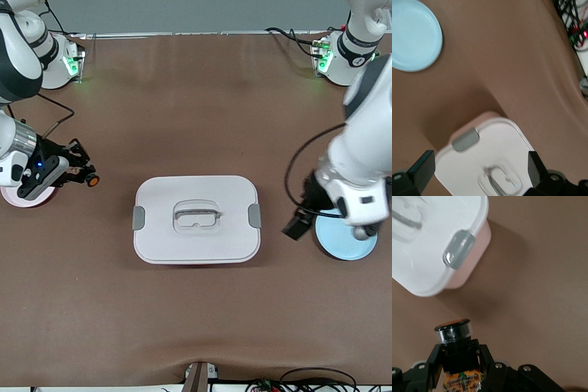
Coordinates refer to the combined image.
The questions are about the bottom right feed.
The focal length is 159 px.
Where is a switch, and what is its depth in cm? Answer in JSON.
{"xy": [454, 333], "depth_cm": 13.6}
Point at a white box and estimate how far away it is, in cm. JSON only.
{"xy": [417, 245], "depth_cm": 30.2}
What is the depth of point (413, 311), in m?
0.492
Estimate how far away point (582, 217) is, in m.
0.339
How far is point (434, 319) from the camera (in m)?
0.463
